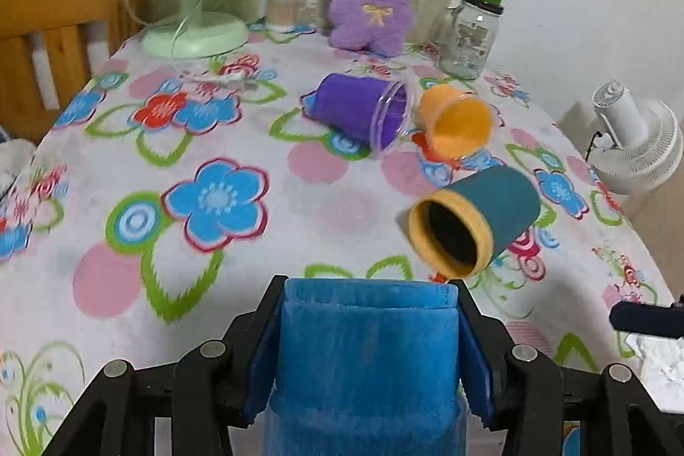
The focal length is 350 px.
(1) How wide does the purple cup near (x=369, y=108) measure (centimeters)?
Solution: Probably around 5.9 centimetres.
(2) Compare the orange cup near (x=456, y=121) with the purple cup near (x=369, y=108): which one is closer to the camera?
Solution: It looks like the purple cup is nearer.
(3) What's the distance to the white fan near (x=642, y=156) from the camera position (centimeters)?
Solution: 61.5 centimetres, roughly.
